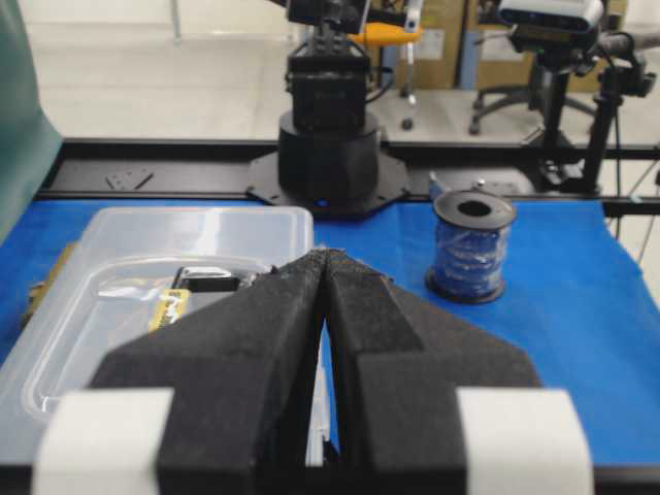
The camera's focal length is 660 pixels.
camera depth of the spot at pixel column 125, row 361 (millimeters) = 66
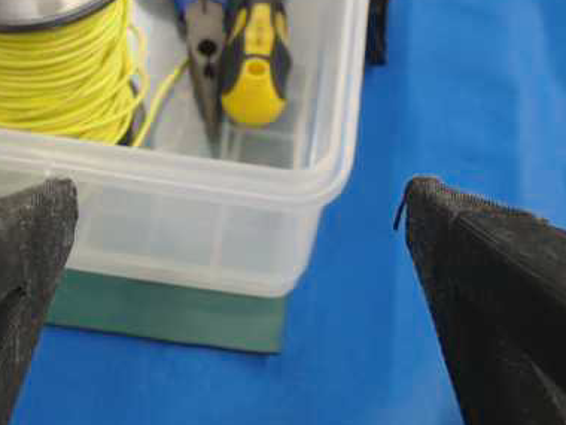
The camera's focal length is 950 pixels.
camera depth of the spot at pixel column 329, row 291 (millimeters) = 350
